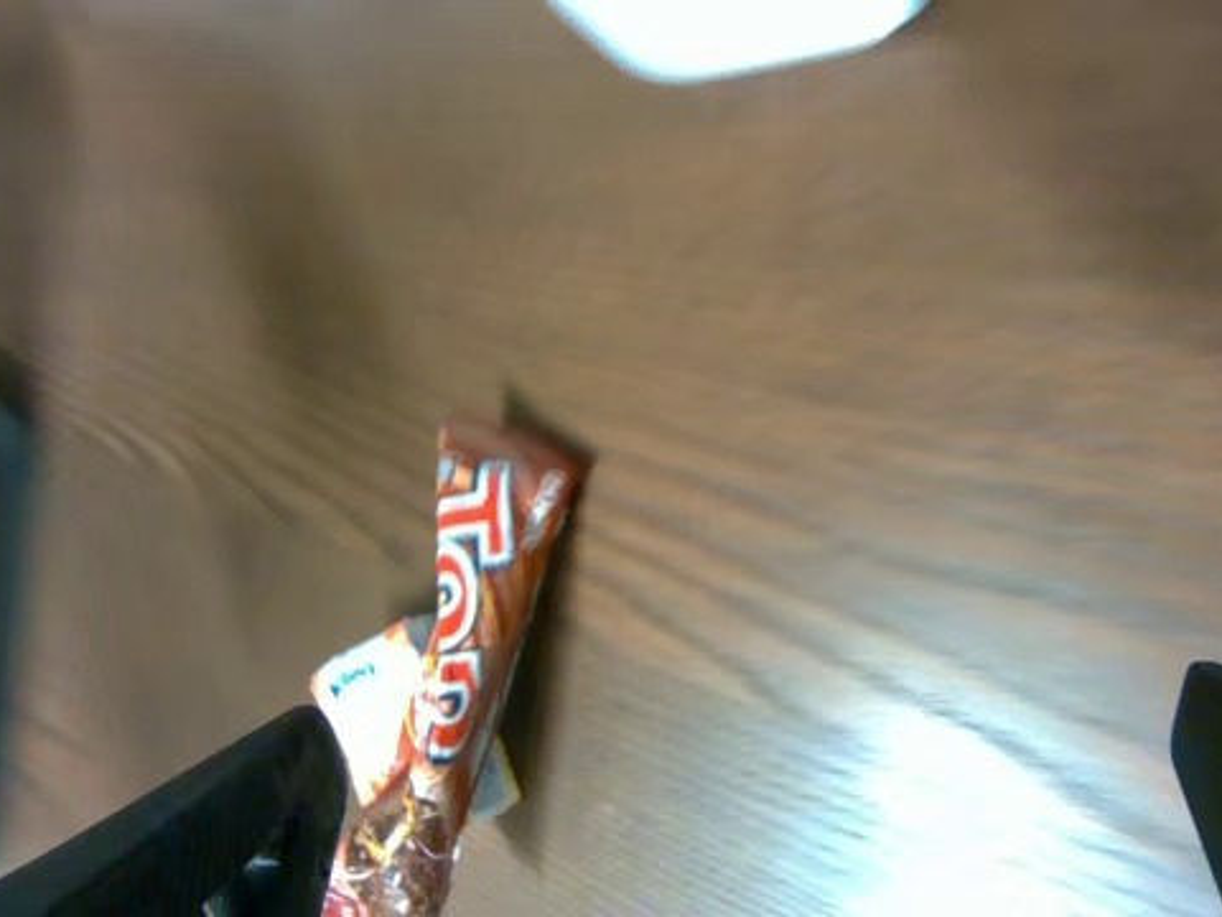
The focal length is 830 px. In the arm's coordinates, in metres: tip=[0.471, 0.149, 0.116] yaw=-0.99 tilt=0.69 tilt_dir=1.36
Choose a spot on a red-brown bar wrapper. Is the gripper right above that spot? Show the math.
Red-brown bar wrapper: at (505, 480)
Going straight down, the gripper lands at: (989, 616)
Gap right in the image ≈ -0.142 m
Gap up in the image ≈ 0.032 m
Image right, in the arm's axes = (cos(yaw), sin(yaw)) = (cos(-0.99), sin(-0.99)) = (0.549, -0.836)
Image up, in the arm's axes = (-sin(yaw), cos(yaw)) = (0.836, 0.549)
Move = gap right × image right + gap up × image up = -0.142 × (0.549, -0.836) + 0.032 × (0.836, 0.549) = (-0.051, 0.136) m
Target = tip + move = (0.471, 0.149) + (-0.051, 0.136) = (0.420, 0.285) m
Length of the move = √((-0.051)² + 0.136²) = 0.145 m
Lined up (within 0.02 m)? 0.145 ≥ 0.02, so no
